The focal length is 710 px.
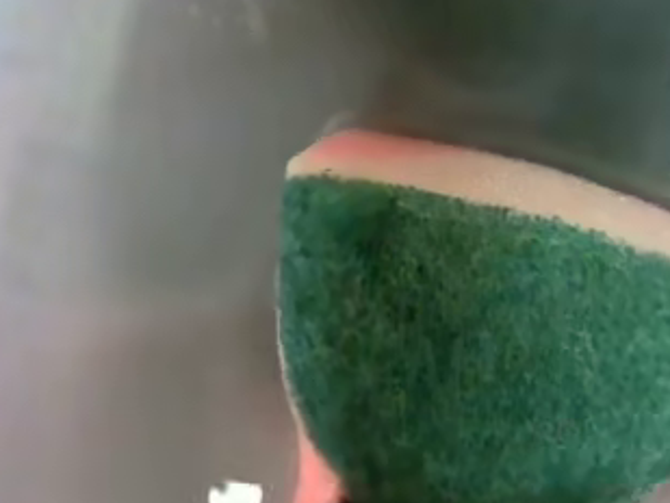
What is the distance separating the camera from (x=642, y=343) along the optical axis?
6.7 cm

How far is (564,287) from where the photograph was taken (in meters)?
0.07

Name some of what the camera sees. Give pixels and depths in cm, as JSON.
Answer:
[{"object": "green sponge", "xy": [521, 382], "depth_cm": 7.0}]

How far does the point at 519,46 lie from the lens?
93mm

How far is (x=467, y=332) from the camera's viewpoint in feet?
0.23

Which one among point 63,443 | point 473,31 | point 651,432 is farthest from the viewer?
point 63,443

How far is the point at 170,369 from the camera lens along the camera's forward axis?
0.371ft

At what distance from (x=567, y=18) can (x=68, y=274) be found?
82mm

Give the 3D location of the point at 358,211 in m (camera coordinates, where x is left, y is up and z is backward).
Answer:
(-0.003, 0.004, -0.072)

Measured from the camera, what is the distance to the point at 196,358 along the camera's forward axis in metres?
0.11

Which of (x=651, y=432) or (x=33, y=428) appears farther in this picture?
(x=33, y=428)

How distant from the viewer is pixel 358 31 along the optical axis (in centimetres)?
9.8

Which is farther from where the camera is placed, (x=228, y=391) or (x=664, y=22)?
(x=228, y=391)

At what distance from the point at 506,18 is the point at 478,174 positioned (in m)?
0.03

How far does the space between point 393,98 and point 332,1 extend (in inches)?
0.60

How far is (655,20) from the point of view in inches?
3.46

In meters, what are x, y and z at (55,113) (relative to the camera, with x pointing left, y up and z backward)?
(0.040, 0.020, -0.112)

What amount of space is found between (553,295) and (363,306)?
0.02 meters
